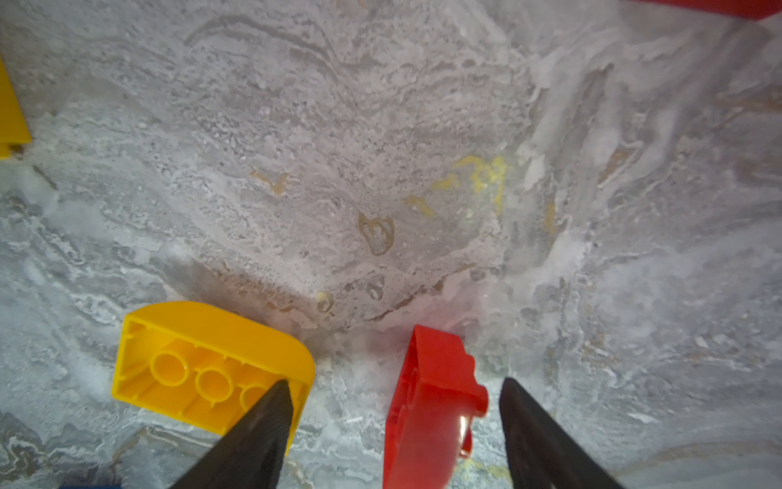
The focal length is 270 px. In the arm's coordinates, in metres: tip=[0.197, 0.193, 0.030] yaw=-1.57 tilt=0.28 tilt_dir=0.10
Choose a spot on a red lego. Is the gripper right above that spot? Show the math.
Red lego: at (438, 399)
Going straight down, the gripper lands at: (394, 357)
Offset right in the picture ≈ 0.014 m
Offset up in the picture ≈ 0.007 m, ignoring height (the point only appears below the landing spot because of the viewpoint)
Picture right, in the arm's axes = (cos(yaw), sin(yaw)) = (cos(-1.57), sin(-1.57)) = (0.001, -1.000)
Picture up, in the arm's axes = (-sin(yaw), cos(yaw)) = (1.000, 0.001)
Move = offset right × picture right + offset up × picture up = 0.014 × (0.001, -1.000) + 0.007 × (1.000, 0.001) = (0.007, -0.014) m
New position = tip + move = (0.197, 0.193) + (0.007, -0.014) = (0.204, 0.179) m
Length of the move = √(0.007² + (-0.014)²) = 0.016 m
Lined up (within 0.02 m)? 0.016 < 0.02, so yes
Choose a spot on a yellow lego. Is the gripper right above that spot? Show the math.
Yellow lego: at (202, 360)
Going straight down, the gripper lands at: (394, 357)
Offset right in the picture ≈ -0.068 m
Offset up in the picture ≈ 0.010 m
Picture right, in the arm's axes = (cos(yaw), sin(yaw)) = (cos(-1.57), sin(-1.57)) = (0.001, -1.000)
Picture up, in the arm's axes = (-sin(yaw), cos(yaw)) = (1.000, 0.001)
Move = offset right × picture right + offset up × picture up = -0.068 × (0.001, -1.000) + 0.010 × (1.000, 0.001) = (0.010, 0.068) m
New position = tip + move = (0.197, 0.193) + (0.010, 0.068) = (0.207, 0.261) m
Length of the move = √(0.010² + 0.068²) = 0.069 m
Lined up (within 0.02 m)? 0.069 ≥ 0.02, so no
